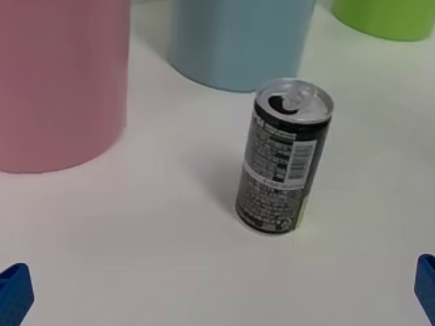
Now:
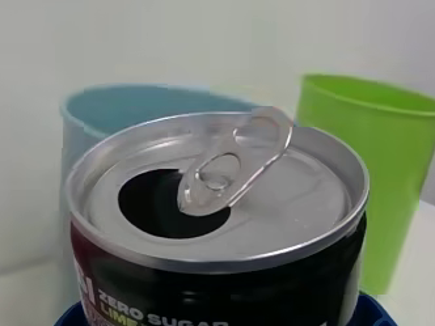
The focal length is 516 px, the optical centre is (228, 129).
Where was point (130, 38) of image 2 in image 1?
out of view
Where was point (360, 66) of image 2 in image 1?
out of view
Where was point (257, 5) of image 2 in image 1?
out of view
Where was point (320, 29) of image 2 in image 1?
out of view
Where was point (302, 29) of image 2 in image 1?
out of view
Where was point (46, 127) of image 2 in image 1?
out of view
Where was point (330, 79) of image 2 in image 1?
out of view
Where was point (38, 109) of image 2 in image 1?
out of view
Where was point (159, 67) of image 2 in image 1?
out of view
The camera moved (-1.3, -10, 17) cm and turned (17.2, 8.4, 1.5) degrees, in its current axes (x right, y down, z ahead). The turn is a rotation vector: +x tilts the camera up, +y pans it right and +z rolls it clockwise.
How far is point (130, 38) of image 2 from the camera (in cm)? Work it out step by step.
Match in image 1: out of view, so can't triangulate
Estimated depth ≈ 54.3 cm
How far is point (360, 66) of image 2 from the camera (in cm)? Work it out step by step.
Match in image 1: out of view, so can't triangulate
Estimated depth ≈ 89.8 cm
